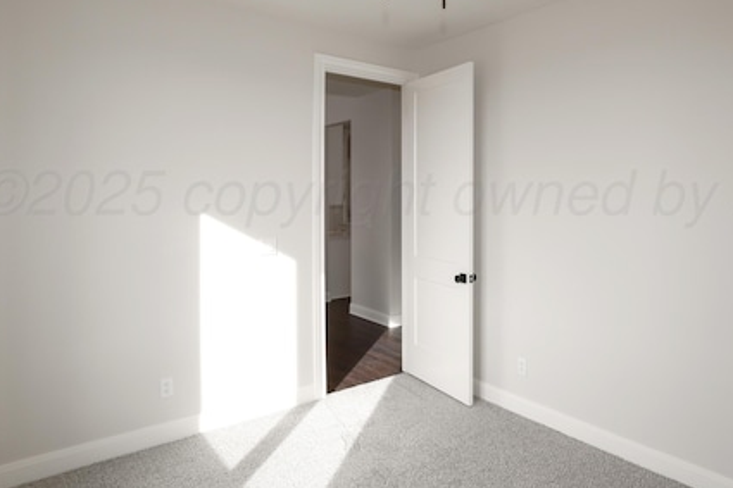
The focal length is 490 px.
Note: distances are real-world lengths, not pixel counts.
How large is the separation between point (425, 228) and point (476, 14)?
5.20ft

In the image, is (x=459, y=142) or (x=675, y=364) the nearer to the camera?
(x=675, y=364)

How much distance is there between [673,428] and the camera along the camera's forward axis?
2.48 m

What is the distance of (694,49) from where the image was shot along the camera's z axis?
222 centimetres

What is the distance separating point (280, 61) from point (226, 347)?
189cm

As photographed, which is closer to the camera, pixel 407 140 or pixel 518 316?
pixel 518 316

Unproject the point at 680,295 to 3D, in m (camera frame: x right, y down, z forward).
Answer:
(1.60, 0.26, 2.39)

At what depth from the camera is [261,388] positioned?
11.3ft

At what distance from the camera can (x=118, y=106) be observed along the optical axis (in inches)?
112

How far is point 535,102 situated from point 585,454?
2.11 metres

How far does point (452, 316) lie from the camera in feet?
11.6

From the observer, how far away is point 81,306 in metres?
2.85

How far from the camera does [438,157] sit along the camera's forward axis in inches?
141

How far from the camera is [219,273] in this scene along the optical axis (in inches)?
127

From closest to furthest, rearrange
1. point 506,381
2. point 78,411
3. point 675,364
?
point 675,364, point 78,411, point 506,381

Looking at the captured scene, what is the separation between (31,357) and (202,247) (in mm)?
959

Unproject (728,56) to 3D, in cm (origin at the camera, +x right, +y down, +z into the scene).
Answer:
(172, -89, 210)

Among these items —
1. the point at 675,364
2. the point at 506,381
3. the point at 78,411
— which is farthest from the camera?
the point at 506,381

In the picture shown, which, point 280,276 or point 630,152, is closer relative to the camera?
point 630,152

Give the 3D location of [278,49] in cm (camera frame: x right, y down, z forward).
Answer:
(-58, -132, 329)

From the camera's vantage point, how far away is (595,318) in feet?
9.17

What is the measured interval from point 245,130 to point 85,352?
1.52 m

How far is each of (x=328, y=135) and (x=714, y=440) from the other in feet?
18.1
